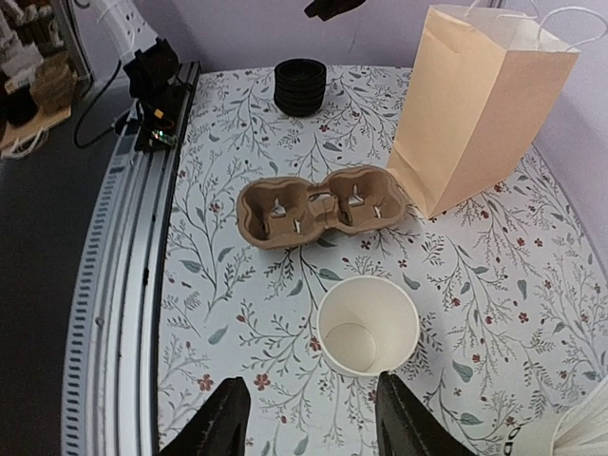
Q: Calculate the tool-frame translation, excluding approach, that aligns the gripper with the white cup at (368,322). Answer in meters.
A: The gripper should go 0.069 meters right and 0.157 meters down.
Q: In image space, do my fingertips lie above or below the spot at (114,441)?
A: In the photo, the fingertips are above the spot at (114,441).
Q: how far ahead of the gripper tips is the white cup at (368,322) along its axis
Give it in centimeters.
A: 20.4 centimeters in the pointing direction.
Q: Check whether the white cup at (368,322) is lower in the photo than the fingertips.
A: No.
